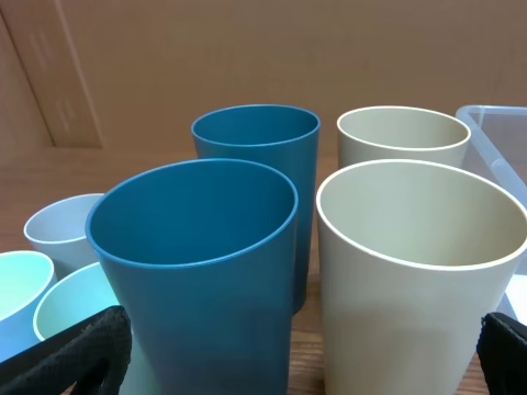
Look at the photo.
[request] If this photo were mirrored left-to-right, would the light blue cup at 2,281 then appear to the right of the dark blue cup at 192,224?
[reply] yes
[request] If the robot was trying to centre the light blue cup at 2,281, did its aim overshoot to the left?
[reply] no
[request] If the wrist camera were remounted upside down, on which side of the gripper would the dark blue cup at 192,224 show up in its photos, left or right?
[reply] right
